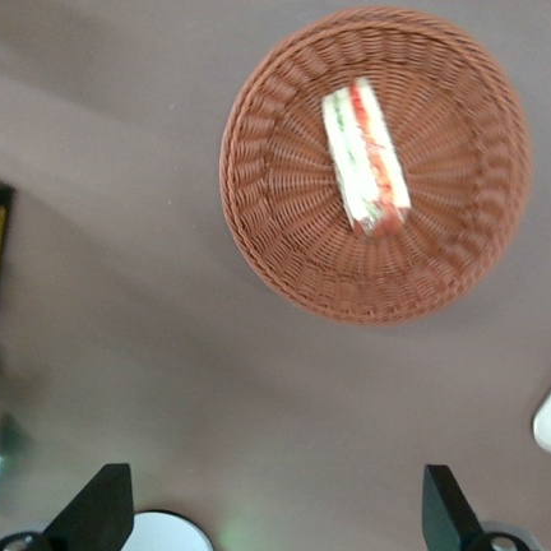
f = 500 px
[request] Poking the sandwich seen at (366,157) so it moves away from the image's vertical centre line: right or left side? Answer in JSON.
[reply] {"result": "left"}
[request] For the sandwich seen at (366,157) to come late in a sideways sweep across the picture, which side should the sweep start on, left or right? Answer in JSON.
[reply] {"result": "left"}
